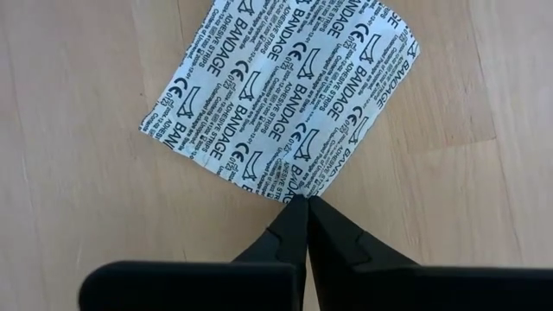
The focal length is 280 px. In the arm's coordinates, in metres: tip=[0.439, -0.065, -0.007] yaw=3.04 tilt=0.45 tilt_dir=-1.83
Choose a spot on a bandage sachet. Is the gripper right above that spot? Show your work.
Bandage sachet: at (282, 95)
Spot straight below the gripper: (304, 207)
Error right in the image ≈ -0.008 m
Error up in the image ≈ 0.042 m
Image right, in the arm's axes = (cos(yaw), sin(yaw)) = (cos(3.04), sin(3.04)) = (-0.995, 0.101)
Image up, in the arm's axes = (-sin(yaw), cos(yaw)) = (-0.101, -0.995)
Move = error right * image right + error up * image up = -0.008 * (-0.995, 0.101) + 0.042 * (-0.101, -0.995) = (0.004, -0.043) m
Goal = tip + move = (0.439, -0.065) + (0.004, -0.043) = (0.443, -0.108) m
Distance to move = sqrt(0.004^2 + (-0.043)^2) = 0.043 m
Lined up (within 0.02 m)? 0.043 >= 0.02, so no
